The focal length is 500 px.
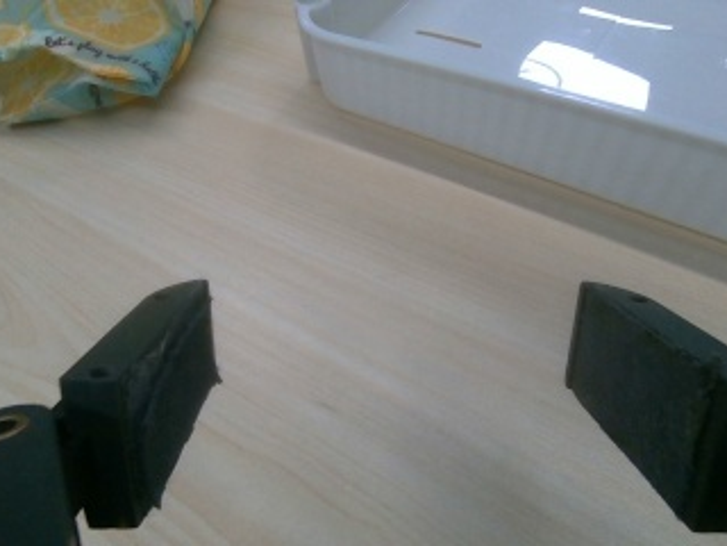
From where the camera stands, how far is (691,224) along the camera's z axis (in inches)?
6.54

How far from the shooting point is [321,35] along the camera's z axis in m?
0.186

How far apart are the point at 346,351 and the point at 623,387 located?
3.40 inches

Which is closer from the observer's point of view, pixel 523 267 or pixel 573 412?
pixel 573 412

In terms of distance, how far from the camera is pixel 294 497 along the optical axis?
0.132 m

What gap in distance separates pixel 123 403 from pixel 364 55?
0.519 feet

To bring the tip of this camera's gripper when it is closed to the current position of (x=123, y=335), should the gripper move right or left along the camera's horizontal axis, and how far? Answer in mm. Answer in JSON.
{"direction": "left", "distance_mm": 40}

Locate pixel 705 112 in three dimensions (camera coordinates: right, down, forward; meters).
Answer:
(0.136, -0.064, 0.201)

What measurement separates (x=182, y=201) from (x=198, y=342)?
0.128 m

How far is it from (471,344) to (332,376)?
4.4 cm

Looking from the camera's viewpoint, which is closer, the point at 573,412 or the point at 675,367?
the point at 675,367

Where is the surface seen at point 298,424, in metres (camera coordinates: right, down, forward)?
(-0.019, 0.044, 0.143)

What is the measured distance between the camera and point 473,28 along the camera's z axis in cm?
24.6

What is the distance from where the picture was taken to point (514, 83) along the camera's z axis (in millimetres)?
159

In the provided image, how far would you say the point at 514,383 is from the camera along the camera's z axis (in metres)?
0.145

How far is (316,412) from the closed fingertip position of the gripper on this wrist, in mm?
51

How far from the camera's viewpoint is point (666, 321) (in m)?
0.079

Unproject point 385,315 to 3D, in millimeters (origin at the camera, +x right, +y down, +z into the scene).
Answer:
(7, 14, 161)

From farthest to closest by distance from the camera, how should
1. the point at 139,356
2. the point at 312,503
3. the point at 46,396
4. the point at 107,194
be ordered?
the point at 107,194, the point at 46,396, the point at 312,503, the point at 139,356

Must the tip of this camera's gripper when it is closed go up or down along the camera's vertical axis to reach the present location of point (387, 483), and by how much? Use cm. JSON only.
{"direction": "down", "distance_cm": 5.0}

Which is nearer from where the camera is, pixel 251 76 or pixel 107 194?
pixel 107 194

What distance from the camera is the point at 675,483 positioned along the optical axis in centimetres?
7.3

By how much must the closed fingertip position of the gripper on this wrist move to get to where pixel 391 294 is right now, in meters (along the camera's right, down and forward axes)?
(0.005, 0.001, 0.053)

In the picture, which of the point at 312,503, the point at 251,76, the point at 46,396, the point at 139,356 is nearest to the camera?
the point at 139,356

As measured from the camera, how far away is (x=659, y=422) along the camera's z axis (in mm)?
76

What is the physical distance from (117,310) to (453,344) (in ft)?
0.381

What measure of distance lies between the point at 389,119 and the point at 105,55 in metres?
0.129
